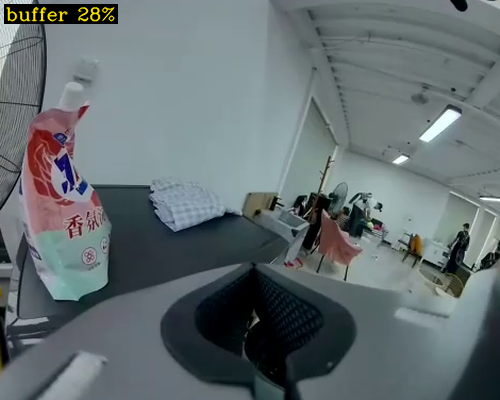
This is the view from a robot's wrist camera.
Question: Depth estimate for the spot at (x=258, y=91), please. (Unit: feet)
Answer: About 3.6 feet from the camera.

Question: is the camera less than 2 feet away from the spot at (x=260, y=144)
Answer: No

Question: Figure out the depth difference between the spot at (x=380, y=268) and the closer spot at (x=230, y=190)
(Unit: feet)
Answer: The spot at (x=380, y=268) sits 5.0 feet further back.

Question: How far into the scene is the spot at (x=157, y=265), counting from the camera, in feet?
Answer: Depth: 0.8 feet.

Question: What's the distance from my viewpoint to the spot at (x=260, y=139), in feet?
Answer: 4.5 feet or so.

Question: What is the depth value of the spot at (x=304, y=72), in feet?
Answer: 4.8 feet from the camera.

